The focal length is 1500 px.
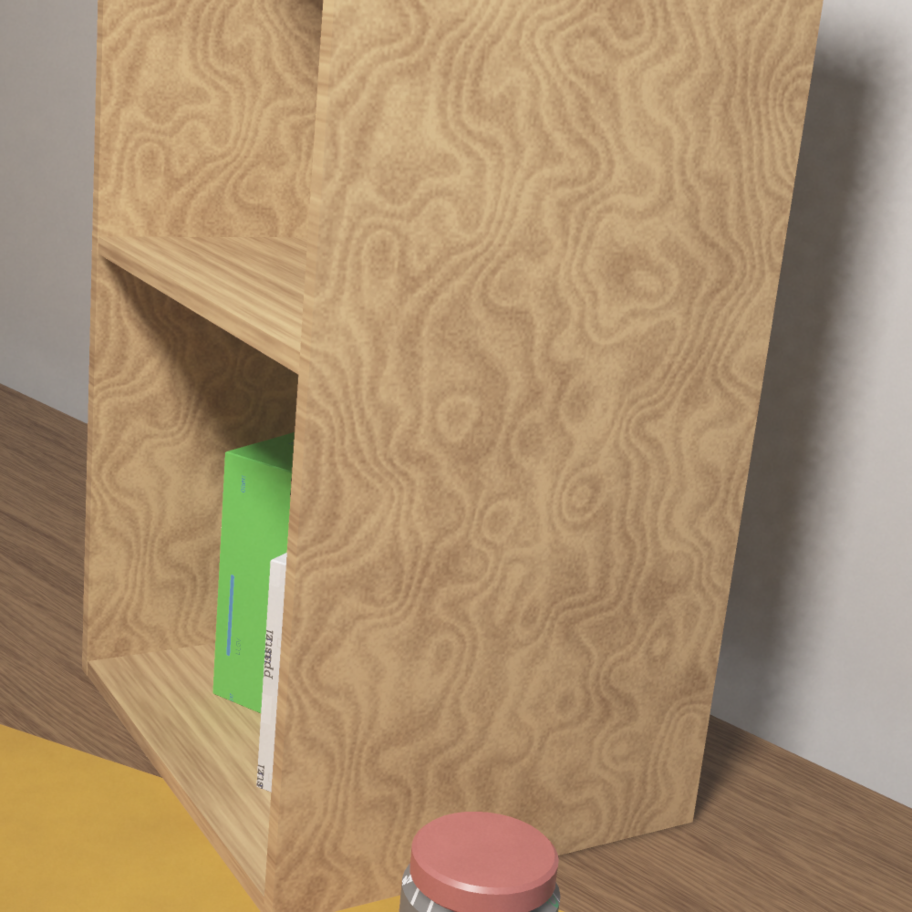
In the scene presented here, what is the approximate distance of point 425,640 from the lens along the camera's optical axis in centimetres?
77.4

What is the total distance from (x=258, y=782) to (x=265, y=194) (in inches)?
15.07

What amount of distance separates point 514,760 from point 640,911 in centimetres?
10.9

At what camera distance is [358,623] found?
749 millimetres

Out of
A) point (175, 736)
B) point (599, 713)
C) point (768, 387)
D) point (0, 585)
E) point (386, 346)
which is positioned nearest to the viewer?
point (386, 346)

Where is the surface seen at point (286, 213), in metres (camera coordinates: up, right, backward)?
(0.163, -0.114, -1.007)

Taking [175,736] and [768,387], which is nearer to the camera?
[175,736]

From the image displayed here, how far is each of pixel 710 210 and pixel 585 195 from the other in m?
0.082

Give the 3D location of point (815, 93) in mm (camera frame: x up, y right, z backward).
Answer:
(250, 248, -1033)

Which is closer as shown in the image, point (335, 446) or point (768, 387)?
point (335, 446)

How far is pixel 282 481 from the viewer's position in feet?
3.054

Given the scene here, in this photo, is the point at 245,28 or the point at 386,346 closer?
the point at 386,346

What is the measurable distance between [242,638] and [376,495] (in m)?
0.283

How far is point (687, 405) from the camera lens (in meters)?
0.817

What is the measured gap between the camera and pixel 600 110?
2.398 feet

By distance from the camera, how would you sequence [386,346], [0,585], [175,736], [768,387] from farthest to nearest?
[0,585], [768,387], [175,736], [386,346]

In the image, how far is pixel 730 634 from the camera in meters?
1.150

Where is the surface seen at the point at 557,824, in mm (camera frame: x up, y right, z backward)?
(-213, 59, -863)

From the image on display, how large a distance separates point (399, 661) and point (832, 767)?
0.469 metres

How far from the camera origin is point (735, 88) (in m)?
0.769

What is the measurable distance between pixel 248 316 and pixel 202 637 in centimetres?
37.5

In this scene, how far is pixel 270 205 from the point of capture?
0.999m

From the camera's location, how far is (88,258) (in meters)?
1.706
